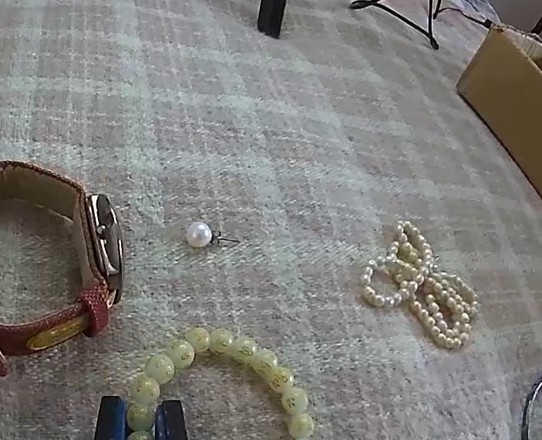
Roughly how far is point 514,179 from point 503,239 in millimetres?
75

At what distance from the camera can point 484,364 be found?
7.06 inches

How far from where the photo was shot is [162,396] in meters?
0.120

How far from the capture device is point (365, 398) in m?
0.147

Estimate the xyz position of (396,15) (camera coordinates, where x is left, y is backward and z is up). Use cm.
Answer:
(-11.7, -37.6, 17.6)

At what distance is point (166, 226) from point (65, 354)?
0.182ft

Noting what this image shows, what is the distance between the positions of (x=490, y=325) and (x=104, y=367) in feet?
0.540

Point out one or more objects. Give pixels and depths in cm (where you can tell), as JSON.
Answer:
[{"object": "yellow bead bracelet", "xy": [279, 381]}, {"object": "red-strapped watch", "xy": [25, 268], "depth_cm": 12.6}, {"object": "bunched pearl strand", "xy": [421, 285]}, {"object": "pearl earring", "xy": [198, 233], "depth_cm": 15.5}]

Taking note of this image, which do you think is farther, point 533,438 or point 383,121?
point 383,121

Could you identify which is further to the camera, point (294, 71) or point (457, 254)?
point (294, 71)

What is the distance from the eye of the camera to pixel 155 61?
211 mm

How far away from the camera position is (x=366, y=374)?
15.2cm

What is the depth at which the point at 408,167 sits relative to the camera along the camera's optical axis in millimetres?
237

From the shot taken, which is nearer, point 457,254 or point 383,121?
point 457,254

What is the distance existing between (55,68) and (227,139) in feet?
0.262

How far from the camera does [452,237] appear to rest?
0.218 metres

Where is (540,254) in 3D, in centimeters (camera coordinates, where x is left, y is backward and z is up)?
(-16.4, -25.1, -1.3)

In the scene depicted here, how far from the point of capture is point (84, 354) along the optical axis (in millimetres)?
118
